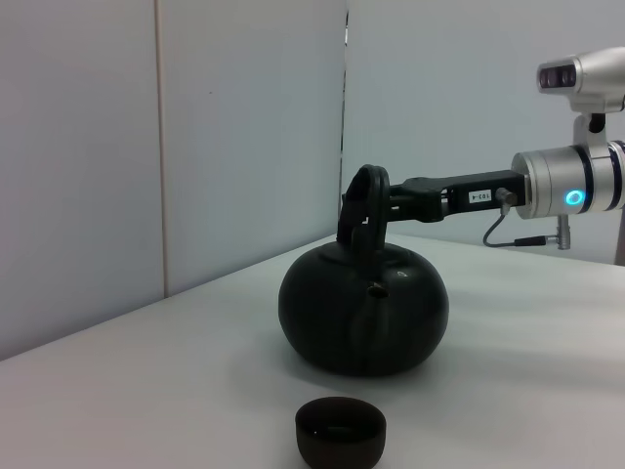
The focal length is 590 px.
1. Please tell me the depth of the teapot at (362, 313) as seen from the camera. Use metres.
0.411m
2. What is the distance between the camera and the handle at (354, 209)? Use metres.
0.453m
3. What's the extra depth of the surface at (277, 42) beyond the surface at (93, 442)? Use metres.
0.375m
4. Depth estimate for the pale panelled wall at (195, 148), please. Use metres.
0.632m
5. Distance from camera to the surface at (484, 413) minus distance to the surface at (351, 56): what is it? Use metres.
-0.499m
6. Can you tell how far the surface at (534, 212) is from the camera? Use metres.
0.468m
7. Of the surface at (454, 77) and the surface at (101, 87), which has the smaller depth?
The surface at (101, 87)
